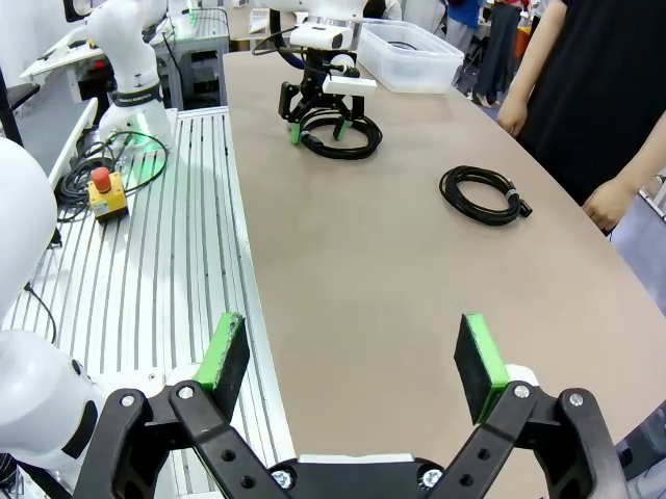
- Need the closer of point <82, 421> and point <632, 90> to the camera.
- Point <82, 421>
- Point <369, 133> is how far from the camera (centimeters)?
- 66 cm
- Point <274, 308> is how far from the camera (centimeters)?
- 41 cm
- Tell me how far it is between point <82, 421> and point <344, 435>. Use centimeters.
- 24 cm
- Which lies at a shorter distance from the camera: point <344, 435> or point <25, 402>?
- Point <25, 402>
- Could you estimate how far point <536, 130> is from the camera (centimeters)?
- 80 cm
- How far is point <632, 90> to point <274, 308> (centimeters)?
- 80 cm
